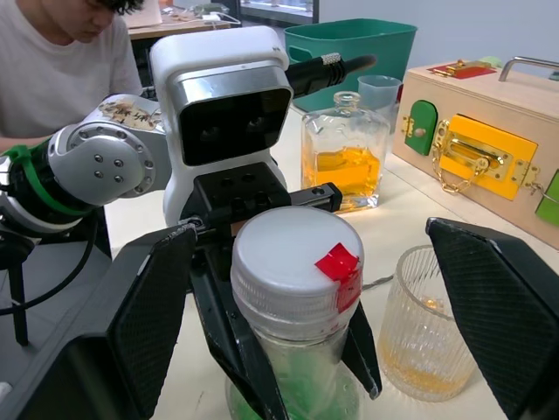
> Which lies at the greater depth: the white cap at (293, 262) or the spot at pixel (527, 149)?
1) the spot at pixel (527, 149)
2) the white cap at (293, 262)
1)
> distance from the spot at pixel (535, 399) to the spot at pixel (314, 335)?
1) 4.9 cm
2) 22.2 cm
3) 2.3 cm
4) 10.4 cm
1)
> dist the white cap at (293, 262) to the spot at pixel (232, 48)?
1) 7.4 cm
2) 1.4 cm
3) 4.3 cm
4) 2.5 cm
1)
